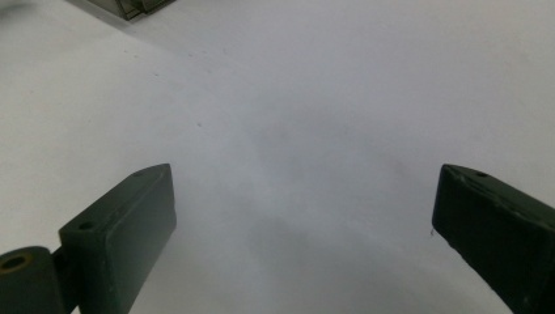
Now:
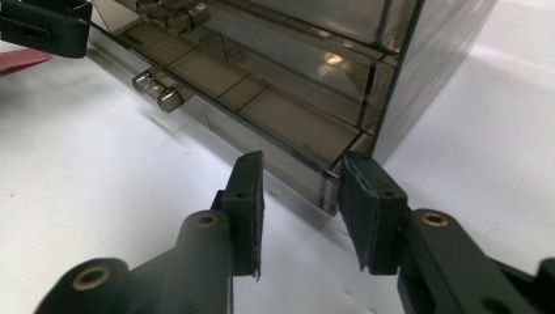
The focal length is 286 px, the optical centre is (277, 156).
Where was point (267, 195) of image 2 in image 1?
[93, 17]
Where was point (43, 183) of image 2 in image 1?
out of view
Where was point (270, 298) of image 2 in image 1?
[80, 55]
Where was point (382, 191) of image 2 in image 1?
on the gripper
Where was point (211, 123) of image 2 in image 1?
out of view
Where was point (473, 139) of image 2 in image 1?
out of view
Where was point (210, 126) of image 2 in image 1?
out of view
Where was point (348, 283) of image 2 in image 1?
[127, 48]
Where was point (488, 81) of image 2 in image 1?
out of view
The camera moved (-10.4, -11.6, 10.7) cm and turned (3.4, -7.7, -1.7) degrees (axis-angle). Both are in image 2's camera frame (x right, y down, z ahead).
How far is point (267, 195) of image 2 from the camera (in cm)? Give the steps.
In image 1: (93, 17)
Lens distortion: small
Corrected for the turn = (93, 17) rotated by (-3.4, 7.7, 1.7) degrees = (151, 42)
Disparity in y = 42 − 195 = -153 px
Pixels from centre = 42 − 156 = -114 px
Depth = (focal length × move down − pixels from centre × move ahead) / disparity = (286 × (-11.6) − (-114) × 10.7) / (-153) = (-3317.6 − (-1219.8)) / (-153) = -2097.8 / (-153) = 13.7 cm
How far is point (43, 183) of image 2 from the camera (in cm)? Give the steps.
In image 1: out of view, so can't triangulate
Depth by eye ≈ 14.9 cm
